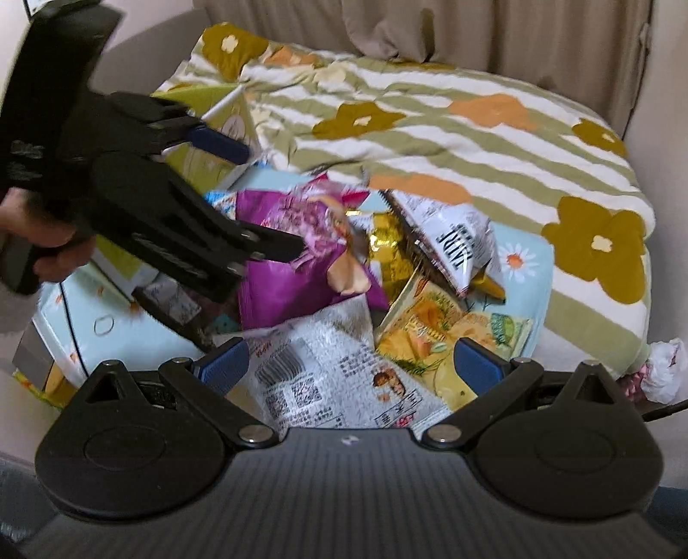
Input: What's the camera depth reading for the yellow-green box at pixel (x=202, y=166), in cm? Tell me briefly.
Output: I'd estimate 35.6 centimetres.
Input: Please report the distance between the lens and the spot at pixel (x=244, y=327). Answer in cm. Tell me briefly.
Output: It's roughly 22.3 centimetres from the lens.
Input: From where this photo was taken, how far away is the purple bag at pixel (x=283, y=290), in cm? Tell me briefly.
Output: About 23.1 centimetres from the camera.
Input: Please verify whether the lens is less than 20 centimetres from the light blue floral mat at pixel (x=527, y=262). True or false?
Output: False
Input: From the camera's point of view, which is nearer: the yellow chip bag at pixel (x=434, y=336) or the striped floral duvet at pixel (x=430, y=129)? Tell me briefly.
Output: The yellow chip bag, it seems.
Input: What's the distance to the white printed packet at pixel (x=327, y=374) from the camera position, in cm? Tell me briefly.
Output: 16.3 centimetres from the camera.
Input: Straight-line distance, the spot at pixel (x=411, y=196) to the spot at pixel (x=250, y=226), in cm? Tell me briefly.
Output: The distance is about 16.3 centimetres.
